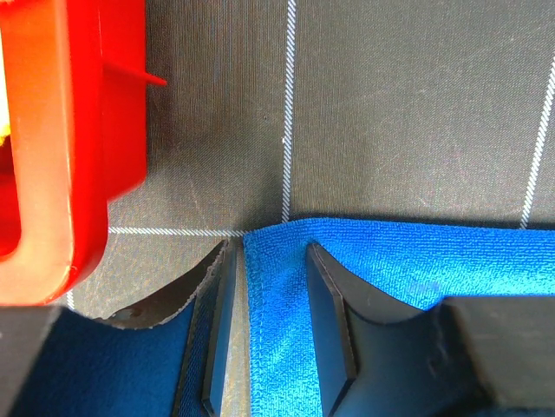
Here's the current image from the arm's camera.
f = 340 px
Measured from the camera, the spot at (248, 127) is 142 millimetres away.
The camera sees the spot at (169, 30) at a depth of 134 millimetres.
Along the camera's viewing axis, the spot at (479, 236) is 146 millimetres out.
